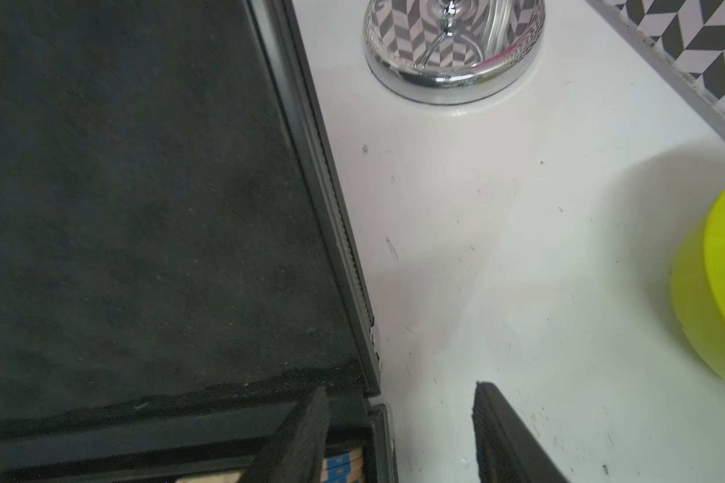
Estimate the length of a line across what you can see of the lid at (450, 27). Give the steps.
Real size ~ 14.9 cm
Edge pixels: (364, 27), (543, 27)
Size in the image = 543 - 364 = 179 px
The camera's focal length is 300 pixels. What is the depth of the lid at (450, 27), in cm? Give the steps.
Depth = focal length * real size / size in the image = 300 * 14.9 / 179 = 25.0 cm
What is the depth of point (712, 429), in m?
0.145
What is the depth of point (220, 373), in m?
0.134
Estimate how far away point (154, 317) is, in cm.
11.4
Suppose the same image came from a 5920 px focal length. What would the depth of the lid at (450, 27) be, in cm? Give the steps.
Depth = focal length * real size / size in the image = 5920 * 14.9 / 179 = 492.8 cm
